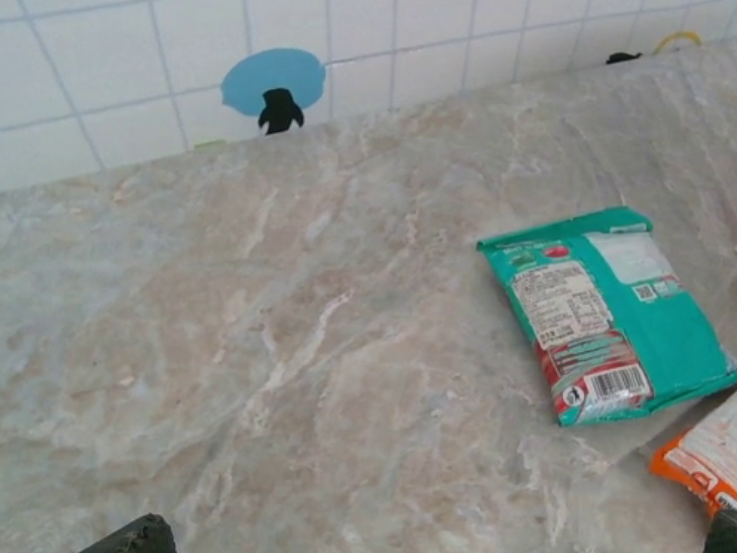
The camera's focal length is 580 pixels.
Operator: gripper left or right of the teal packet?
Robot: left
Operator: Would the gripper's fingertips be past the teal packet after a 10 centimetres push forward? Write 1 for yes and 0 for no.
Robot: 0
